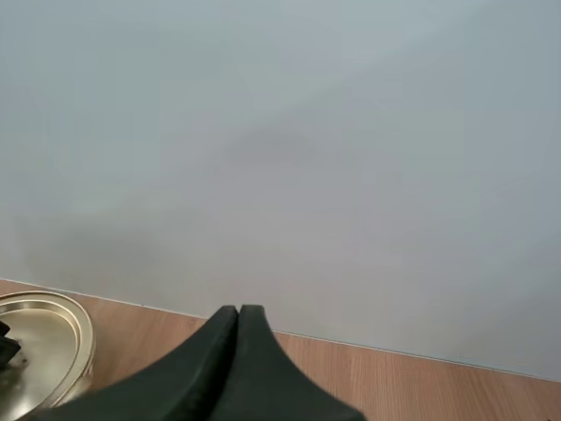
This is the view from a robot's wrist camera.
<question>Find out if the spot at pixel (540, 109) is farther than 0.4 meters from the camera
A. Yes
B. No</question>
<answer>B</answer>
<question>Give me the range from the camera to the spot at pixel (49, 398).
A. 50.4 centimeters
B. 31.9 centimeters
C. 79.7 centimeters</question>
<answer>B</answer>
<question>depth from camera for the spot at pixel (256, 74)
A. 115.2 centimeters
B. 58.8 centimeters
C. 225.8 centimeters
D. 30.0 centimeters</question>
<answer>D</answer>
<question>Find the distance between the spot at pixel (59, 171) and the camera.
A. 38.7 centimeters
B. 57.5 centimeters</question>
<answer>A</answer>
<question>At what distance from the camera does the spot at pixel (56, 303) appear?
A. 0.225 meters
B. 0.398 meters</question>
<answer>B</answer>
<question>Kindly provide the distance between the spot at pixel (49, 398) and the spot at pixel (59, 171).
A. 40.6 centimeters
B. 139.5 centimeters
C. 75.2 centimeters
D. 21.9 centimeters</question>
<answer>D</answer>
